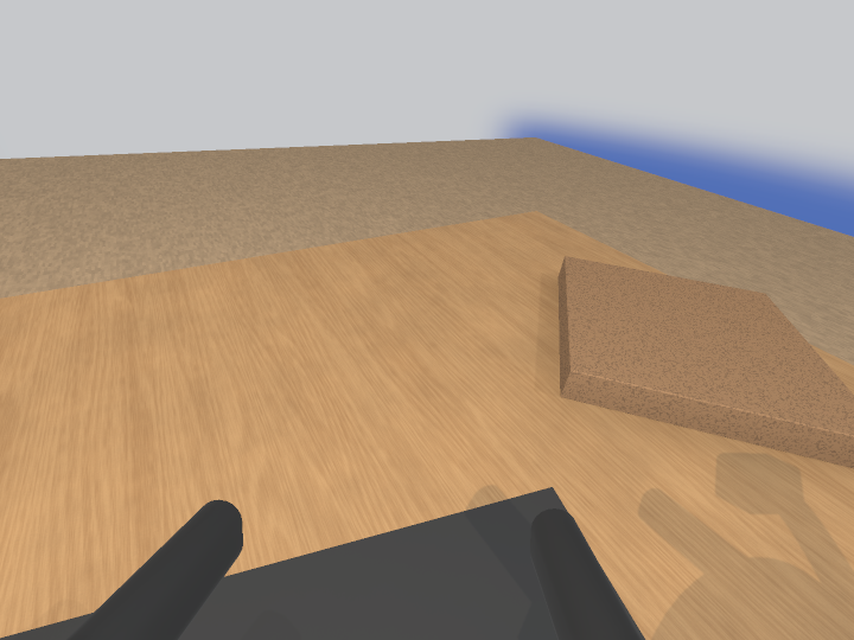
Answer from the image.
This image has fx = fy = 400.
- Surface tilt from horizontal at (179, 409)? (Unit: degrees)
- 0°
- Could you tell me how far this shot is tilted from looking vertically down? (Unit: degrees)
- 55°
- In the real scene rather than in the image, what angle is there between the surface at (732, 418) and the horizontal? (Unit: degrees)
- 90°
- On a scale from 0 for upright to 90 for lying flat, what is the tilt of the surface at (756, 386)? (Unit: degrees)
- 90°
